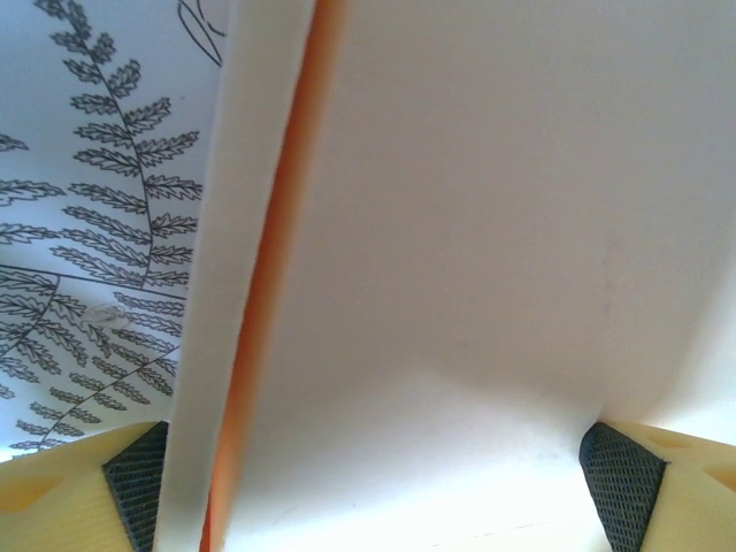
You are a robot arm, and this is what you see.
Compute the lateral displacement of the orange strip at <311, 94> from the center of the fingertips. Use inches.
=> 0.5 in to the left.
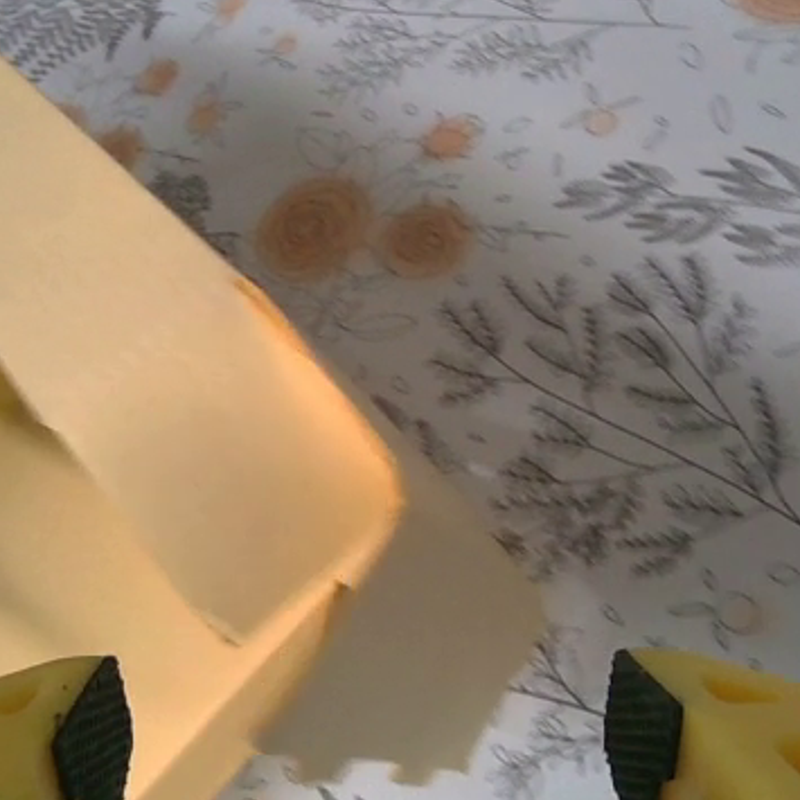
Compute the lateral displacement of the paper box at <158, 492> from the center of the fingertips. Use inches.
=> 1.2 in to the left.
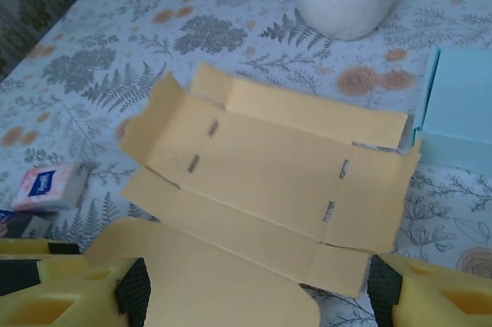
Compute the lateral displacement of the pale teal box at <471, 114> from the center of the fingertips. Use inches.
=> 6.9 in to the right.
